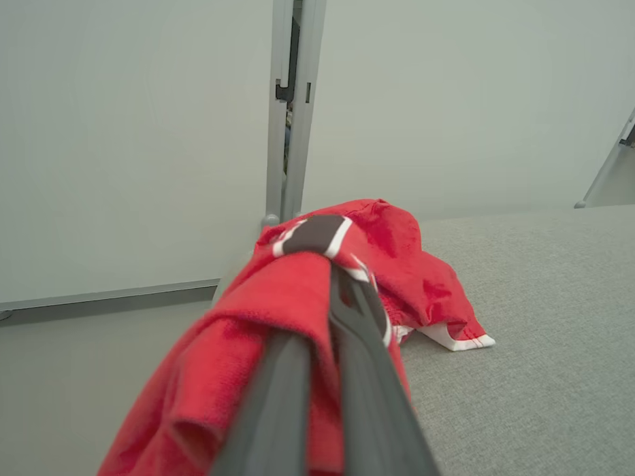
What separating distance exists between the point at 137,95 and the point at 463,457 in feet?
1.86

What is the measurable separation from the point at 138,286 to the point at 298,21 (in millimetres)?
570

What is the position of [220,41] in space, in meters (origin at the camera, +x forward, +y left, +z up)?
(0.482, 0.141, 0.289)

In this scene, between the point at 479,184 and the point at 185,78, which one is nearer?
the point at 185,78

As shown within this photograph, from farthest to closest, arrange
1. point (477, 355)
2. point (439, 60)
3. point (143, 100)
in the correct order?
point (439, 60) > point (143, 100) > point (477, 355)

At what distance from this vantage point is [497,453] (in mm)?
181

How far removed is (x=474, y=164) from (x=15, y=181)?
0.86 metres

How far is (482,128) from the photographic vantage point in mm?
709

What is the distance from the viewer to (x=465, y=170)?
76.2cm

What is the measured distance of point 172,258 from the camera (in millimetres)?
656

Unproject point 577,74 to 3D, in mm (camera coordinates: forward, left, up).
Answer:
(704, -561, 353)

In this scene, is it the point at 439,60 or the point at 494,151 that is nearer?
the point at 439,60

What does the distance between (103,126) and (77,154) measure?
0.200 feet

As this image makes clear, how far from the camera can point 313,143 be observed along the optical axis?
0.62 metres

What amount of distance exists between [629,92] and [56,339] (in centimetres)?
135.5

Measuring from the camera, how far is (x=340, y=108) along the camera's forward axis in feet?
1.96

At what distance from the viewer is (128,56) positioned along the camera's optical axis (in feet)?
1.48

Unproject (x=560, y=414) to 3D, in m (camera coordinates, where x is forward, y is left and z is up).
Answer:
(0.201, -0.149, -0.108)

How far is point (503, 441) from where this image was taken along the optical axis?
0.610 feet

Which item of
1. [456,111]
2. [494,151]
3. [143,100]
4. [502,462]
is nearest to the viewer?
[502,462]

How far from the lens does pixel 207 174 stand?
0.59 metres

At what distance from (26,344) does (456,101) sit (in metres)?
0.92
